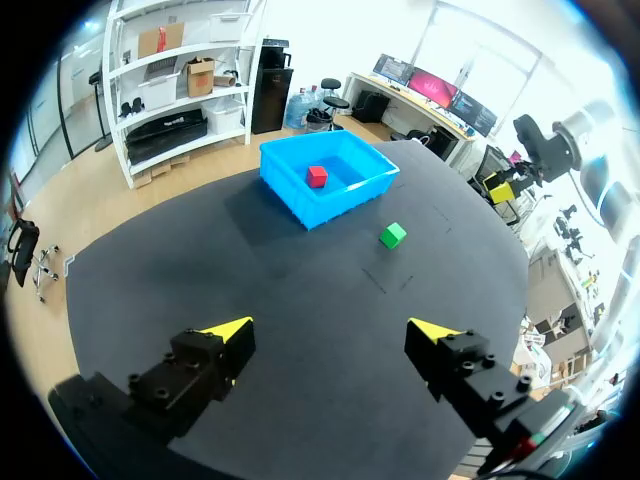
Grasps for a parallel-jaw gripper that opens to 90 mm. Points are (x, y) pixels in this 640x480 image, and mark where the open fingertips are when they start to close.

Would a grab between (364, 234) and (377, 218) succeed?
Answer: No

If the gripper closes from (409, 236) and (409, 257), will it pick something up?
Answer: No

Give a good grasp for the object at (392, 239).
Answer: [[381, 226], [402, 251]]

